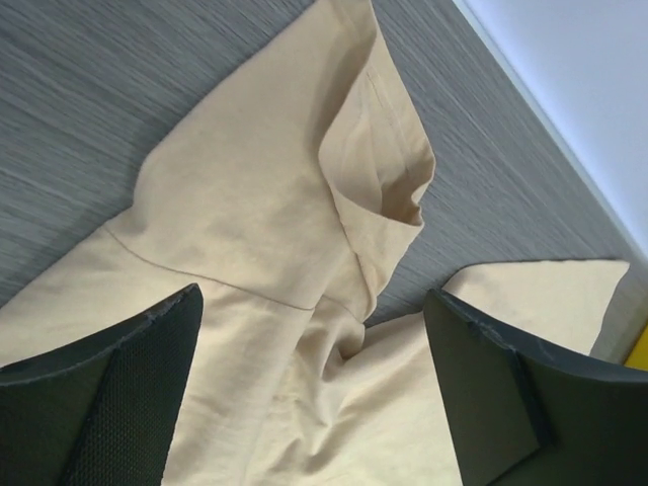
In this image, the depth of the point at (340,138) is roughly 234 mm.
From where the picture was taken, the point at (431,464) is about 395 mm away.
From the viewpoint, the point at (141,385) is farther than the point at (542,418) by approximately 24 mm.
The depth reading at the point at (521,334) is 97 mm.
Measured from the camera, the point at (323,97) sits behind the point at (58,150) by 49 mm.
